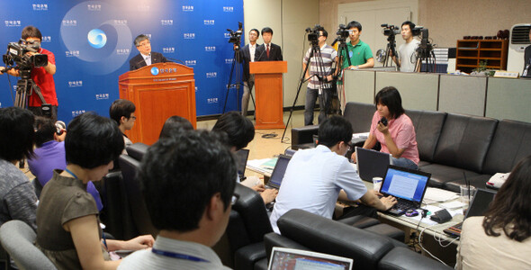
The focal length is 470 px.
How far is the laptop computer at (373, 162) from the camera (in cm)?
322.1
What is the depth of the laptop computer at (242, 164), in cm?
326.5
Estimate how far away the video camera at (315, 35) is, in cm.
618.4
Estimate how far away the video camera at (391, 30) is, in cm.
656.8
